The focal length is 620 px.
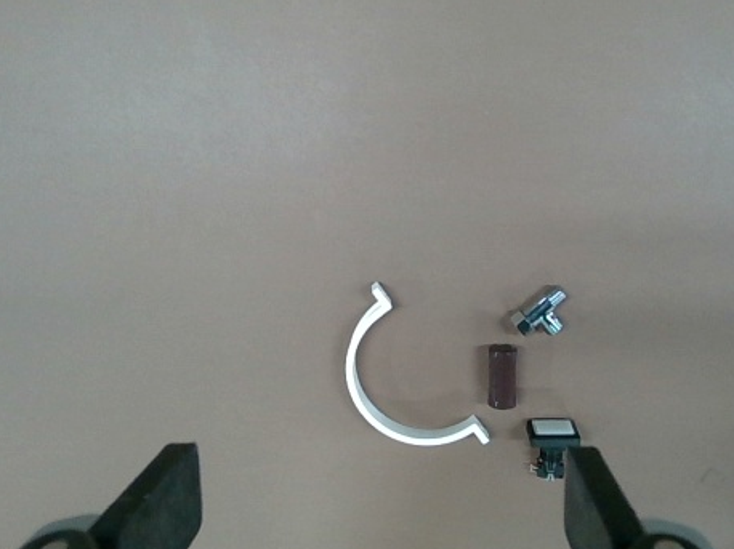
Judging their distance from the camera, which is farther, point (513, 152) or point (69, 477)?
point (69, 477)

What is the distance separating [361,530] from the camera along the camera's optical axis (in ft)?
2.268

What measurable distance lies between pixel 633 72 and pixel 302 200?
352mm

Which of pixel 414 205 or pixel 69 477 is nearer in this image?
pixel 414 205

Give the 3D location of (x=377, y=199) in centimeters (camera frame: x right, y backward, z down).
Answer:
(1.1, -62.4, -7.6)

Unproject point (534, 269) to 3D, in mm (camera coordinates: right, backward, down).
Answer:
(171, -623, -5)

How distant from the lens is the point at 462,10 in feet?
1.913

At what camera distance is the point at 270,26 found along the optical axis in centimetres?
60.2

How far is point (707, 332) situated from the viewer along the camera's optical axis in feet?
2.030

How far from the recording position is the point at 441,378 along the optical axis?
0.652m

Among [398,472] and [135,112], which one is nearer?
[135,112]

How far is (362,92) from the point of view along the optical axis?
1.987 ft

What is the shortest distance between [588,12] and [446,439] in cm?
45.2

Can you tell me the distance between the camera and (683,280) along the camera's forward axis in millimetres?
612

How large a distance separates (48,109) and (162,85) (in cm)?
11.7

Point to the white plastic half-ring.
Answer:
(371,408)

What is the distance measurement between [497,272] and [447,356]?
10.1 cm

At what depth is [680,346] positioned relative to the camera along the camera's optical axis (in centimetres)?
62.4
